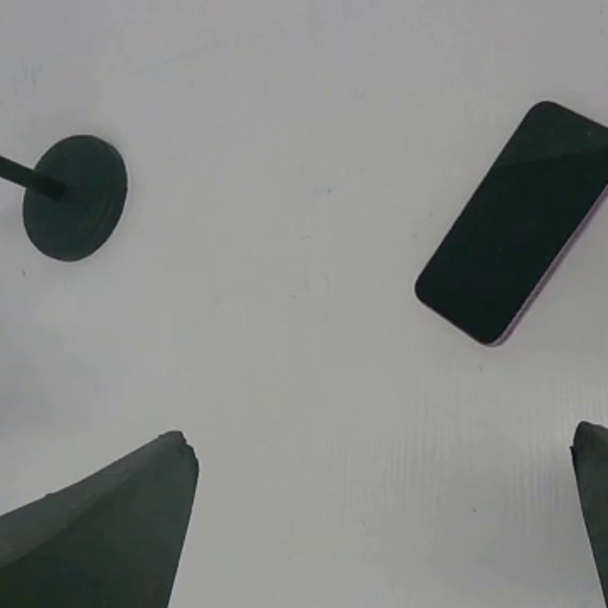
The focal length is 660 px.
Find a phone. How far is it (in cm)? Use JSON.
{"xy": [553, 172], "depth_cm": 39.2}
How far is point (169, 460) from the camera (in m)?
0.131
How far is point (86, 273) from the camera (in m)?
0.556
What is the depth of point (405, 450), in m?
0.413
